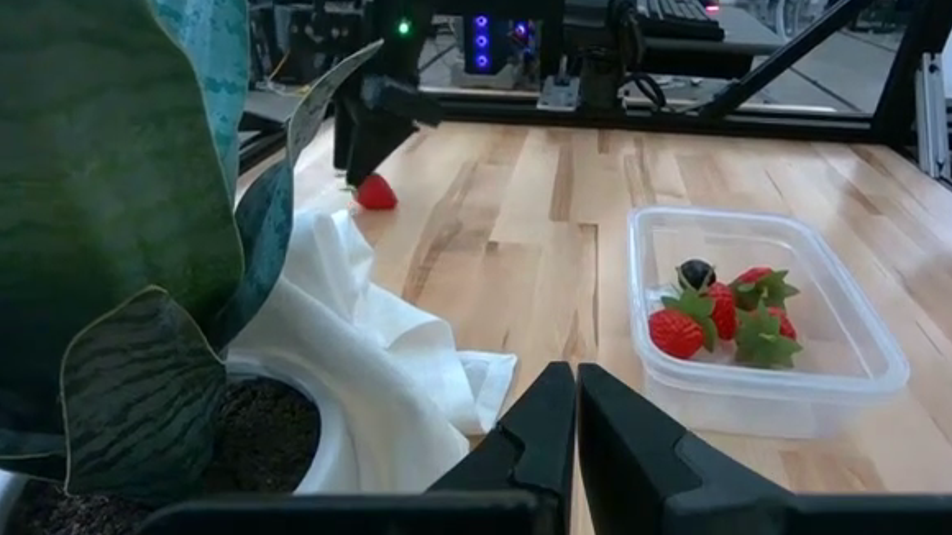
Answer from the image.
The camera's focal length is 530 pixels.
Q1. If the left and right halves of the photo were swapped, would the green spiky potted plant near (140,268) end up in the left half?
A1. no

Q2. Which direction, left or right from the camera's perspective, does the dark berry near (695,271) travel if someone pushes it directly toward the green spiky potted plant near (140,268)?
A2. left

